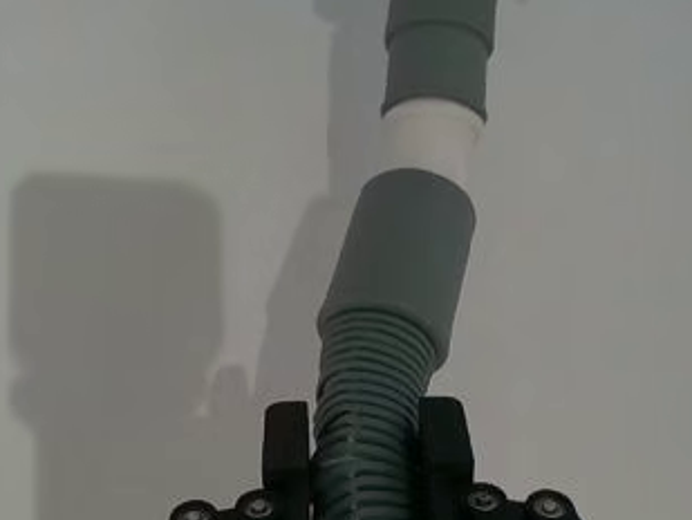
**Question:** Looking at this photo, is point column 675, row 328 farther from the camera than point column 251, row 101?
**Answer:** Yes

**Question:** Looking at this photo, is point column 505, row 115 farther from the camera than point column 160, row 205?
**Answer:** Yes

**Question:** Looking at this photo, is point column 478, row 348 farther from the camera than point column 70, row 207?
**Answer:** Yes

**Question:** What depth would a depth sensor at the camera report for point column 567, row 308, in cm? Leave out the unit.
**Answer:** 27.7

**Question:** Length of the straight line joining point column 251, row 101 and point column 505, row 115, in cm? Leave out the unit.
**Answer:** 9.1

**Question:** Compute the norm of the vector from point column 478, row 348 to point column 160, row 205. Measure in cm. Leave out the unit.
**Answer:** 10.0

